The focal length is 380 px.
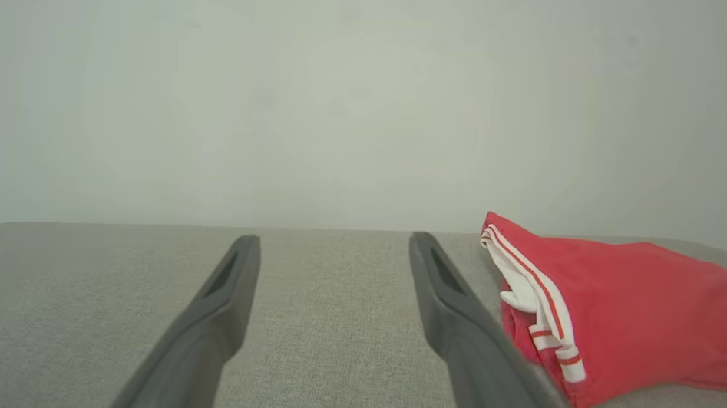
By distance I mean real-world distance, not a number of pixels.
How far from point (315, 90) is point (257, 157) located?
0.14 metres

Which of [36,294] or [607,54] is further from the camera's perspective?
[607,54]

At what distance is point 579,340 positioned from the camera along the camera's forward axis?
22.3 cm

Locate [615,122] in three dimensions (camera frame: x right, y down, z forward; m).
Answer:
(0.329, -0.106, 0.504)

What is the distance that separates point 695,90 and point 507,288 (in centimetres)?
40.2

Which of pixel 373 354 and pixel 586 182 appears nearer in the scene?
pixel 373 354

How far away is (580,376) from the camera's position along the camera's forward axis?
0.661 ft

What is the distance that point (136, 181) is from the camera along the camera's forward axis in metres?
0.63

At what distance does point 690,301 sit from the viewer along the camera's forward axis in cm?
24.4

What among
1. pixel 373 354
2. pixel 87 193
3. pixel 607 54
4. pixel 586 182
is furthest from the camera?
pixel 87 193

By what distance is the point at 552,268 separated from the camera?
0.29 metres

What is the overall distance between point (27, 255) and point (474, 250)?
501 mm

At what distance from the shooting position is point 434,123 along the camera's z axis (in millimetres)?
536

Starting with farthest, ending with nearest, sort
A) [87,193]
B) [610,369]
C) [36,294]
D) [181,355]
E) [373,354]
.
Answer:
[87,193] > [36,294] > [373,354] > [610,369] > [181,355]

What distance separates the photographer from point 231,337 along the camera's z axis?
8.2cm

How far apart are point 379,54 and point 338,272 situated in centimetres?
31.6

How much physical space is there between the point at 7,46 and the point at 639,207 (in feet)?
3.27

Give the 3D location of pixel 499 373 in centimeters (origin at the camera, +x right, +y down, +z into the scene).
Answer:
(2.5, 3.1, 6.6)

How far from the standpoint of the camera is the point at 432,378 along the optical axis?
0.23 metres

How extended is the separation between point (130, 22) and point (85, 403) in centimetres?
53.7

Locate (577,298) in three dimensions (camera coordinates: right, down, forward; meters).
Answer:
(0.145, 0.064, 0.252)

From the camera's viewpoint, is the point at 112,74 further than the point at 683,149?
Yes

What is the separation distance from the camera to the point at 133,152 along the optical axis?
613 millimetres
